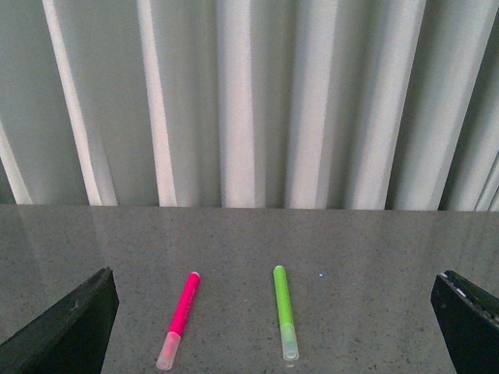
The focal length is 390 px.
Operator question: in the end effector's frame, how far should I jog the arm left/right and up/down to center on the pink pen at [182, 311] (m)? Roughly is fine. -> Left 0.07 m / down 0.26 m
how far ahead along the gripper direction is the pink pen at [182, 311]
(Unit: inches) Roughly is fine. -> About 9 in
